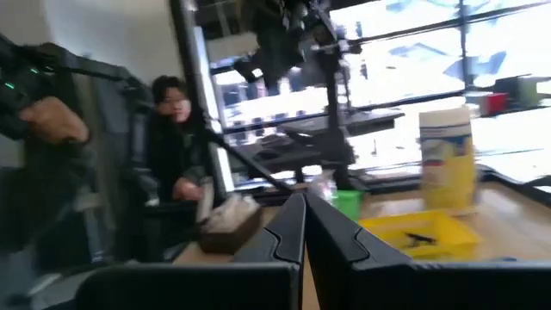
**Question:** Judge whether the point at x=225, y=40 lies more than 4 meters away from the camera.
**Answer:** no

